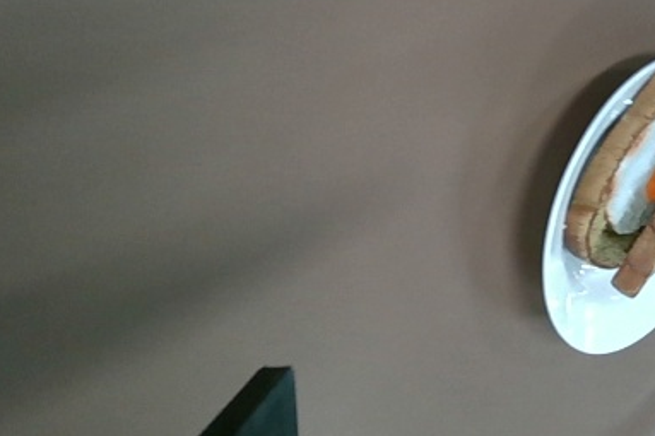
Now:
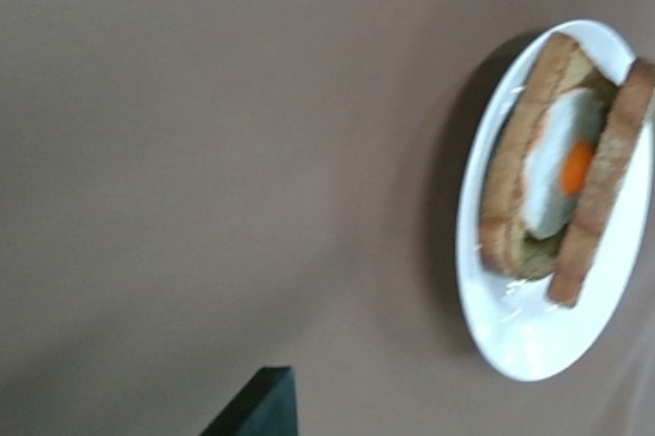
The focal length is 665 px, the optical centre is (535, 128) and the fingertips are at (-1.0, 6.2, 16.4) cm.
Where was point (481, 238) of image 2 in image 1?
[568, 220]
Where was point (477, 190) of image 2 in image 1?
[575, 179]
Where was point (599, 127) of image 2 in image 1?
out of view
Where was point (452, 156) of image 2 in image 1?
[561, 146]
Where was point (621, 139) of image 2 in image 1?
out of view
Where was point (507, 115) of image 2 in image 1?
[613, 121]
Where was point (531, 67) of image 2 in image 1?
[642, 85]
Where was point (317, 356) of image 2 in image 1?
[416, 280]
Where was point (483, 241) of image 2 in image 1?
[569, 223]
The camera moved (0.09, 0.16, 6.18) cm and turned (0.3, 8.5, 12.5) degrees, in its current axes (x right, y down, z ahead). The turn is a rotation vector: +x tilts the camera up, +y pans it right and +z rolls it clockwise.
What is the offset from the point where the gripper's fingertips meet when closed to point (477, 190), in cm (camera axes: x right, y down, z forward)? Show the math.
In image 1: (575, 179)
Lens distortion: small
Without the rotation = (575, 179) rotated by (-0.3, -8.5, -12.5) degrees = (487, 183)
Shift in x = 487 - 477 = 10 px
Pixels from centre = 487 - 535 = -48 px
Depth = (focal length * move right - pixels from centre * move ahead) / shift = (665 * 0.09 - (-48) * 6.18) / 10 = (59.85 - (-296.64)) / 10 = 356.49 / 10 = 35.6 cm
Right of the camera = (x - centre x) * depth / focal length = (477 - 535) * 35.6 / 665 = -3.1 cm
Down from the camera = (y - centre y) * depth / focal length = (190 - 128) * 35.6 / 665 = 3.3 cm
Offset = (right, down, depth) - fingertips = (-3.1, 3.3, 35.6) - (-1.0, 6.2, 16.4) = (-2.1, -2.9, 19.2) cm
Would closing now pinch that exact spot? no
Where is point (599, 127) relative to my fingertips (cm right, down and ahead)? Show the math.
In image 1: out of view, so can't triangulate
Estimated depth: about 41.0 cm
Right of the camera = (x - centre x) * depth / focal length = (599 - 535) * 41.0 / 665 = 3.9 cm
Down from the camera = (y - centre y) * depth / focal length = (127 - 128) * 41.0 / 665 = -0.1 cm
Offset = (right, down, depth) - fingertips = (3.9, -0.1, 41.0) - (-1.0, 6.2, 16.4) = (4.9, -6.3, 24.6) cm
Would closing now pinch that exact spot? no
